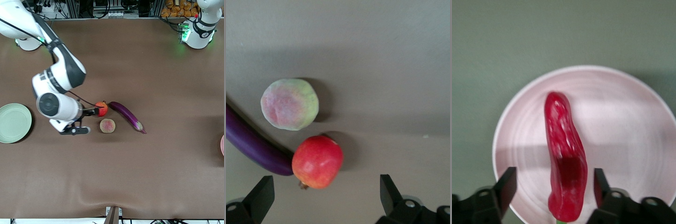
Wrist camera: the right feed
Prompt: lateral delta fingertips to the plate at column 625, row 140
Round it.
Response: right: 8 cm

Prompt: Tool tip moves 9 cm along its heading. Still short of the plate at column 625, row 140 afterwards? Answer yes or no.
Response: no

